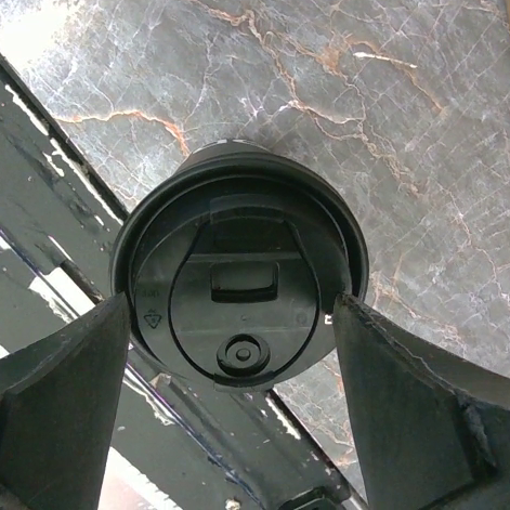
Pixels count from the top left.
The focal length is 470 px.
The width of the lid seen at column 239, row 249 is three inches.
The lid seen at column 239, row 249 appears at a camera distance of six inches.
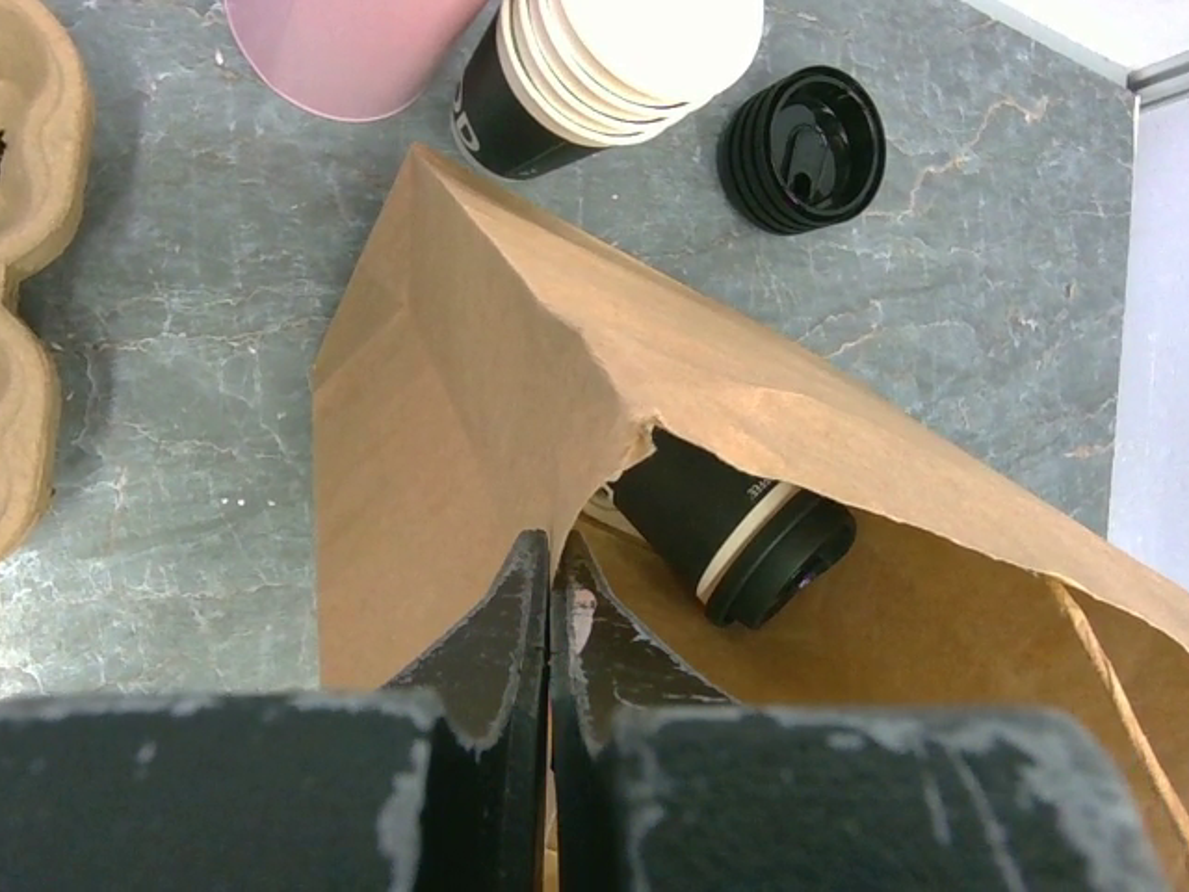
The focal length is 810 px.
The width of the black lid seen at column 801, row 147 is four inches.
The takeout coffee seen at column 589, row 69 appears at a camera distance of twelve inches.
